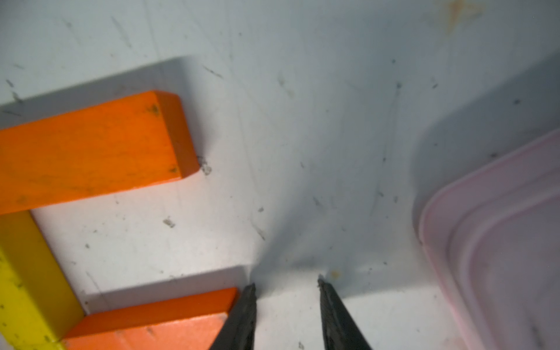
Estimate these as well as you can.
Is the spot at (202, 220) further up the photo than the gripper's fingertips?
Yes.

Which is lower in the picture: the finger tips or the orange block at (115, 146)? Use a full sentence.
In the picture, the finger tips appear lower than the orange block at (115, 146).

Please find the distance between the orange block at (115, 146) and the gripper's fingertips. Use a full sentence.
The distance from the fingertips to the orange block at (115, 146) is 89 millimetres.

